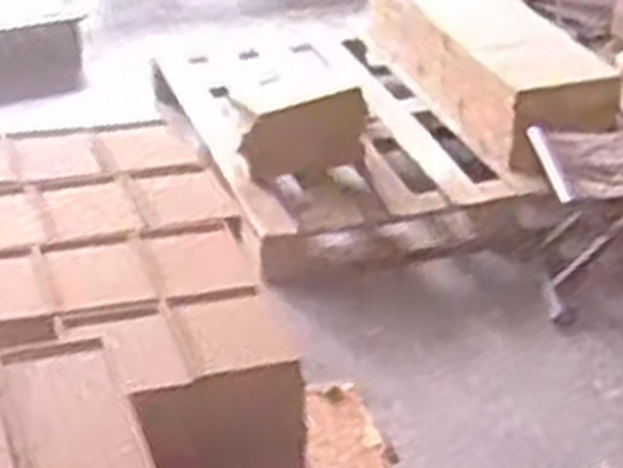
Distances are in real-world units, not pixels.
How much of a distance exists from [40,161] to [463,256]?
128.9 centimetres

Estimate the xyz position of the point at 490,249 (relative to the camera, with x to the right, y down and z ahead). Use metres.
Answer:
(0.381, 0.032, 2.806)

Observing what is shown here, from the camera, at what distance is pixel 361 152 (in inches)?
114.01

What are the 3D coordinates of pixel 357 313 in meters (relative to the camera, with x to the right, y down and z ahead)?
(0.095, 0.163, 2.697)

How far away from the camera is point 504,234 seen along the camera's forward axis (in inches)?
110.01

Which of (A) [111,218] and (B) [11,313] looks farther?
(A) [111,218]

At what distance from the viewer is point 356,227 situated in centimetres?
283.9

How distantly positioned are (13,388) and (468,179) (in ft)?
5.809

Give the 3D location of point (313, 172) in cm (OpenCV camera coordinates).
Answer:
(0.4, -13.2, 285.1)

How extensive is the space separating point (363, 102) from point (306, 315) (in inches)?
21.11

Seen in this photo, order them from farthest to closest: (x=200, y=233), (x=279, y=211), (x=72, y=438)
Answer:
(x=279, y=211)
(x=200, y=233)
(x=72, y=438)

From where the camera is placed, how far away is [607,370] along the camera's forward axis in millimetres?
2486

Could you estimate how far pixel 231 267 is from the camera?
151.3 centimetres

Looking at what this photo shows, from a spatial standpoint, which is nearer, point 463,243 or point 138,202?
point 138,202

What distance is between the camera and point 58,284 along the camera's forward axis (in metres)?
1.445

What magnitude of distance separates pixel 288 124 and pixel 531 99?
20.59 inches

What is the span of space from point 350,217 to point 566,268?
48.1 centimetres

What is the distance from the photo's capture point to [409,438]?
2396 mm

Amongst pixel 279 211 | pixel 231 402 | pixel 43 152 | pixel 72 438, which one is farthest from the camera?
pixel 279 211

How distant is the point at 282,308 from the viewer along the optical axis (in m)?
2.686

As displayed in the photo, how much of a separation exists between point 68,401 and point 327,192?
1757 mm

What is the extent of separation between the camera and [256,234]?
2662 mm

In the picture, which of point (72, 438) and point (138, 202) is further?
point (138, 202)
